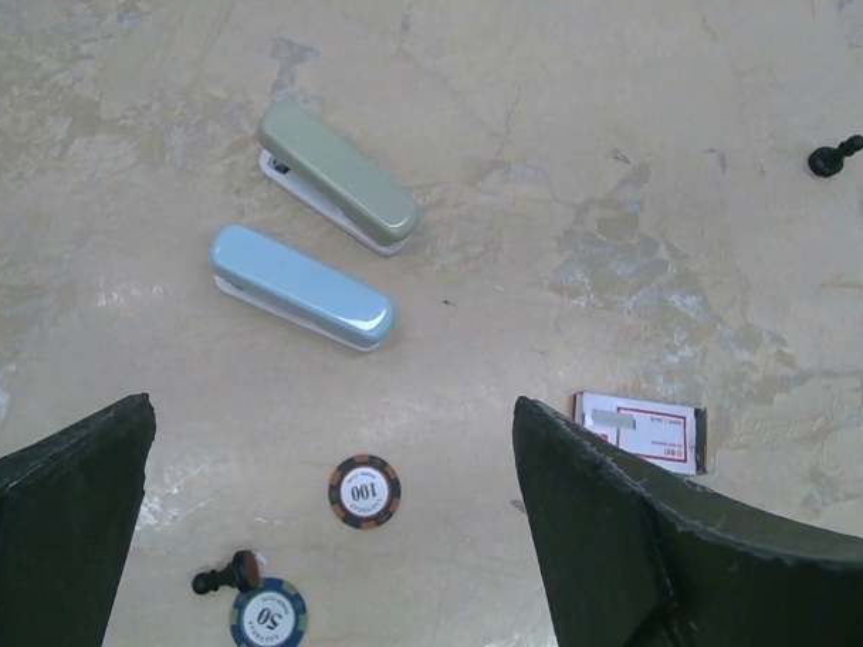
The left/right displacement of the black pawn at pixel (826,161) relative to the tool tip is 0.321 meters to the right.
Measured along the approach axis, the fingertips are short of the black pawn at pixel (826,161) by 0.266 meters.
